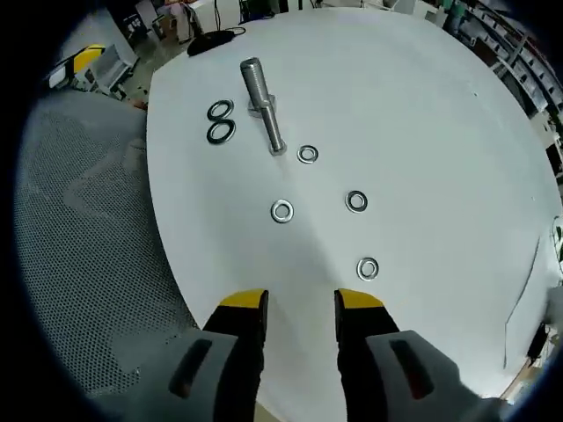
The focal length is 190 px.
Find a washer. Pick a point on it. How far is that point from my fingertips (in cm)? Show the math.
Where the fingertips would meet: pixel (309, 286), depth: about 12.8 cm
Washer: pixel (280, 202), depth: about 16.1 cm
Ahead = object depth - fingertip depth = 16.1 - 12.8 = 3.3 cm
Right of the fingertips: about -2.3 cm
Down from the fingertips: about -6.2 cm
Total distance = sqrt(ahead^2 + right^2 + down^2) = sqrt(3.3^2 + (-2.3)^2 + (-6.2)^2) = 7.4 cm
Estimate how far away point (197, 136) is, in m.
0.189
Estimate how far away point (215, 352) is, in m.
0.049
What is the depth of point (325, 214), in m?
0.156
